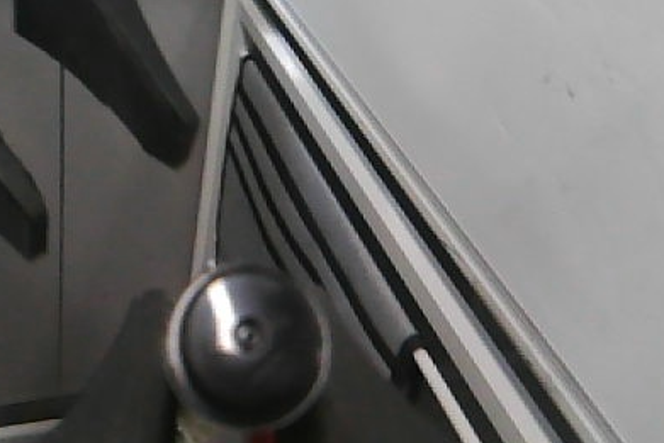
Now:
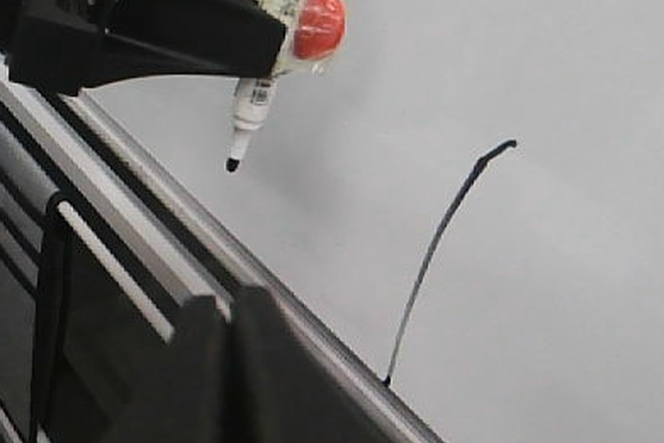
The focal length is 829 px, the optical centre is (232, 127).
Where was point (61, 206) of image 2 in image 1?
[419, 353]
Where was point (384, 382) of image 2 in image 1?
out of view
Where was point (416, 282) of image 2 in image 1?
out of view
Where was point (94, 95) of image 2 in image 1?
[489, 258]
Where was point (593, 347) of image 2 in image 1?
out of view
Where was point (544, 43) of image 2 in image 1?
out of view
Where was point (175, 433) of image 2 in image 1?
on the gripper
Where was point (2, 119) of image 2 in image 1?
[356, 228]
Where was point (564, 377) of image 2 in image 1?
out of view
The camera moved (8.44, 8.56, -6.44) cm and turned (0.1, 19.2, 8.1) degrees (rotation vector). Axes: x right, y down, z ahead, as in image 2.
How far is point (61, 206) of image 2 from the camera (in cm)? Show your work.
In image 1: (419, 353)
Lens distortion: small
Without the rotation = (419, 353) rotated by (-0.1, -19.2, -8.1) degrees = (168, 341)
Disparity in y = 341 - 206 = 135 px
Pixels from centre = 341 - 127 = 214 px
Depth = (focal length * move down - pixels from centre * move ahead) / disparity = (829 * 8.56 - 214 * (-6.44)) / 135 = (7096.24 - (-1378.16)) / 135 = 8474.4 / 135 = 62.8 cm
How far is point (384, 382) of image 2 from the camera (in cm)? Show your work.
In image 1: out of view, so can't triangulate
Depth: about 37.6 cm
